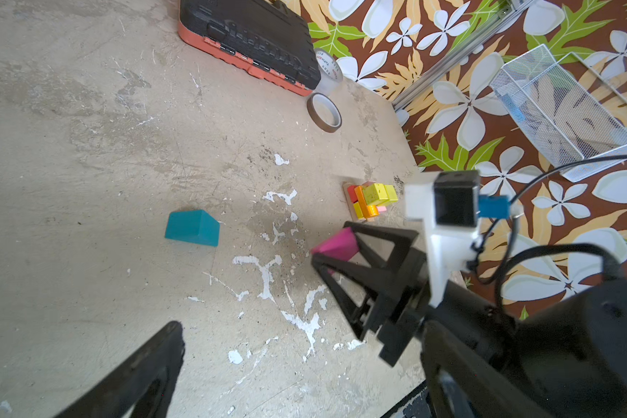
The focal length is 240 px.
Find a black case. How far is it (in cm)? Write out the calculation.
Position in the image: (242, 23)
Edges: (179, 3), (315, 58)
Size in pixels = sqrt((315 - 179)^2 + (58 - 3)^2) = 147 px
Real size: about 26.0 cm
Distance = focal length * real size / size in pixels = 240 * 26.0 / 147 = 42.4 cm
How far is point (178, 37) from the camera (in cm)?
38.8
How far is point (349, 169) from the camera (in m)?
0.535
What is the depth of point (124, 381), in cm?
6.6
